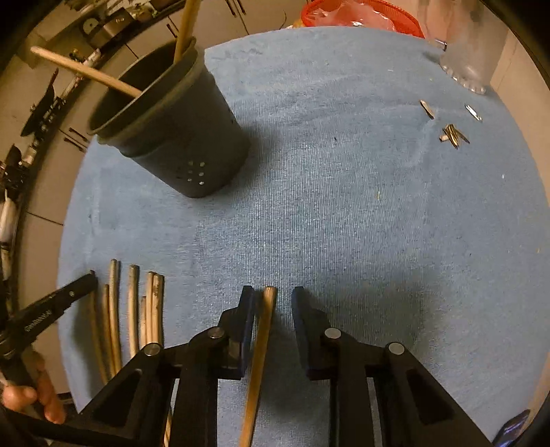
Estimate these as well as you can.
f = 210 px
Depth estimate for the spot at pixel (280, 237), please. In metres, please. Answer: 0.136 m
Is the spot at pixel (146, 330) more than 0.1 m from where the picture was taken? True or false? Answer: true
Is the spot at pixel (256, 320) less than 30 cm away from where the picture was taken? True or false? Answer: true
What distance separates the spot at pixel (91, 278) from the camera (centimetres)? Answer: 16.8 cm
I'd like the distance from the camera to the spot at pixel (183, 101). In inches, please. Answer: 3.2 in
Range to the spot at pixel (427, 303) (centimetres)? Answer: 10.4 cm
